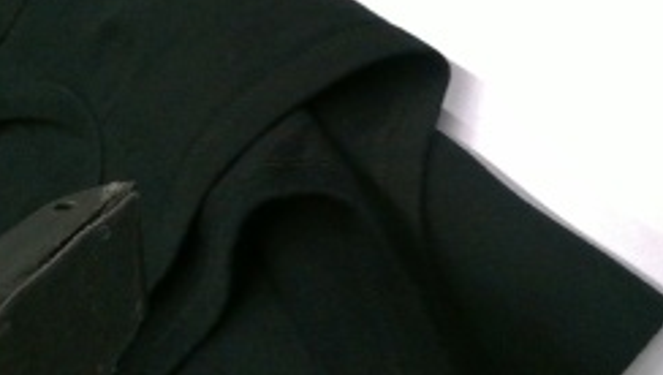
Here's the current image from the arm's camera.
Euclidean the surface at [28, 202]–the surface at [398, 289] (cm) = 16.6
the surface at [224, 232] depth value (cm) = 17.0
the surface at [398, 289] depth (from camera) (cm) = 15.3
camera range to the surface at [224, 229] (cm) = 17.0
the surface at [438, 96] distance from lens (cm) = 18.2
